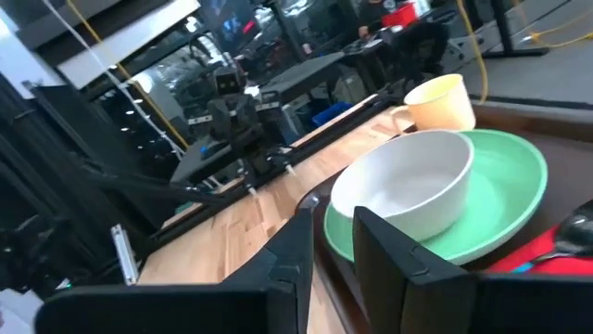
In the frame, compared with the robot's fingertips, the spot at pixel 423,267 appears lower.
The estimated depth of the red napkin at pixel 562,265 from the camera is 0.24 metres.
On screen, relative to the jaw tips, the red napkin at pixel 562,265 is lower.
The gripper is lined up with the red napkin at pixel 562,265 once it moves 0.20 metres to the right and 0.10 metres down.
